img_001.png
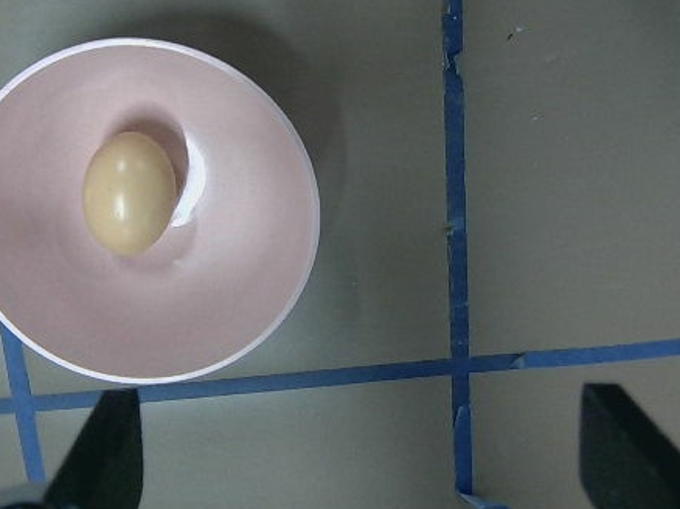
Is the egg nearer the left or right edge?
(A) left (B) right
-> A
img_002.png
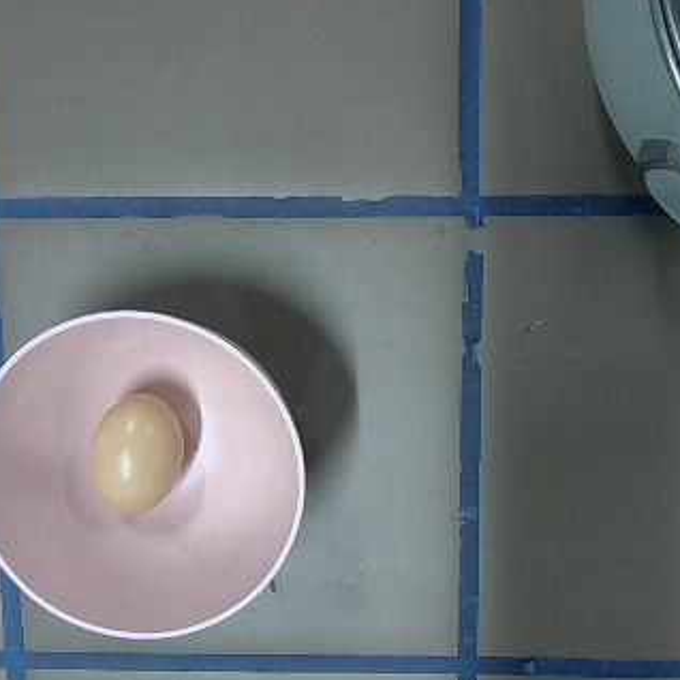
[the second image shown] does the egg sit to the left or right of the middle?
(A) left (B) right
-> A
